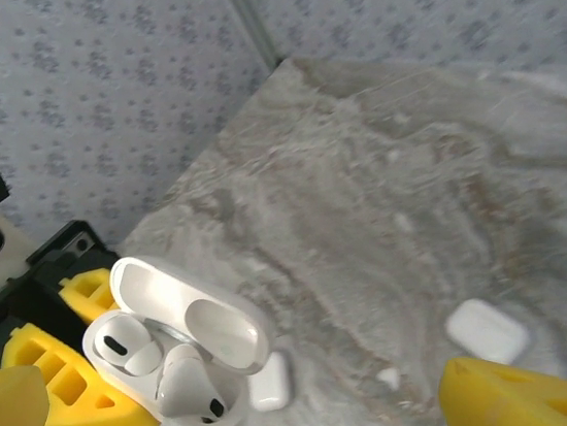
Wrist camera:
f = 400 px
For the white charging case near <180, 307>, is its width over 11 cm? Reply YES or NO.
NO.

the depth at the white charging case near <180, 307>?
About 12.6 cm.

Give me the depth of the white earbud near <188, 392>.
Approximately 11.6 cm.

